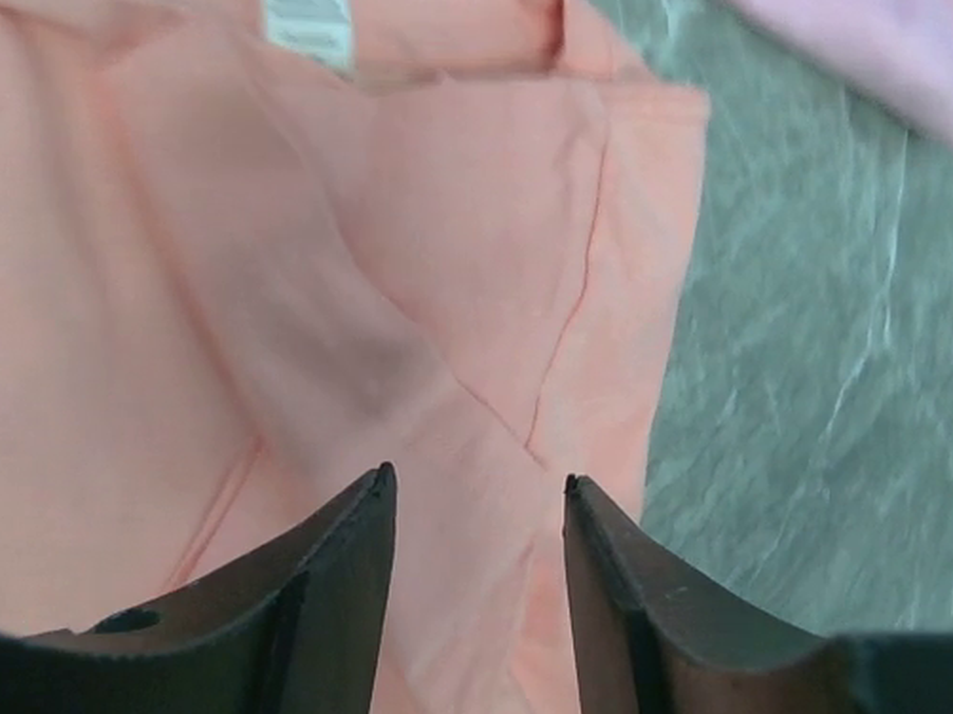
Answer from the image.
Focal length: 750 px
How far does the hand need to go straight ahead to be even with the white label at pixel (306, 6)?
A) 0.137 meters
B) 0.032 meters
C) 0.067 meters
A) 0.137 meters
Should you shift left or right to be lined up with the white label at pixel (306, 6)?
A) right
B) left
B) left
